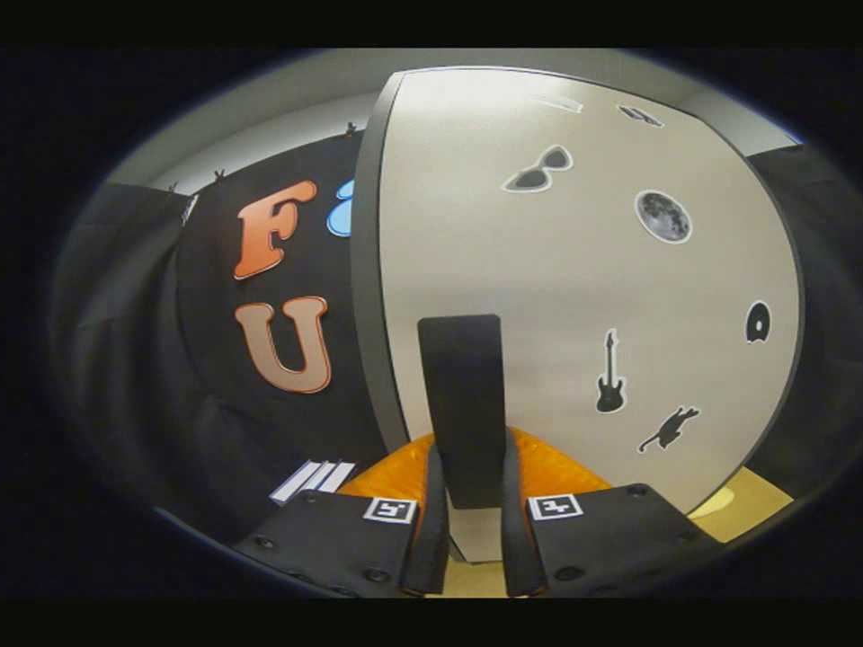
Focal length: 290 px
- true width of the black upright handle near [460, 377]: 0.03 m
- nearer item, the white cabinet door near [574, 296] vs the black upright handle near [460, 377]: the black upright handle
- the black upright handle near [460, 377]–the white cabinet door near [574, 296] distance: 0.08 m
